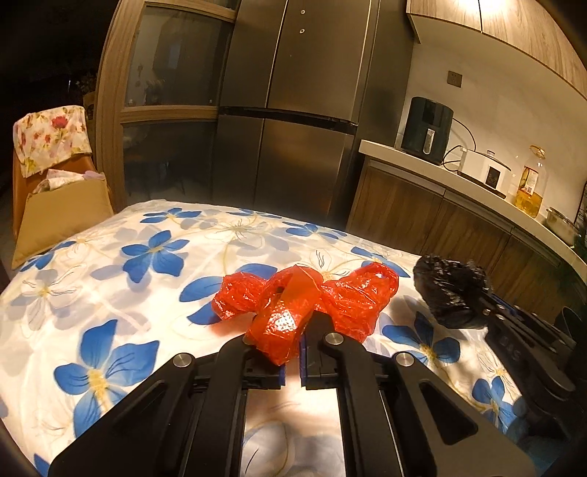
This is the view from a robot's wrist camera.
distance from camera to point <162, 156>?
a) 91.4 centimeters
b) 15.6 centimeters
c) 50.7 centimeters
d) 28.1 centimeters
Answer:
a
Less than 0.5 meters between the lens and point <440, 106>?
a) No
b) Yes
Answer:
a
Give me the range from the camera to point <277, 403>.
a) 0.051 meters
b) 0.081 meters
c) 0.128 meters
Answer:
c
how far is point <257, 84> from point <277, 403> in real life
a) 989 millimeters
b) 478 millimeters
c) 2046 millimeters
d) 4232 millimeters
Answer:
a
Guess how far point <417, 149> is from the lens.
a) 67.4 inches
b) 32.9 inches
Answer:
b
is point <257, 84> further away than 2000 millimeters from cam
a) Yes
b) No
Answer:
b
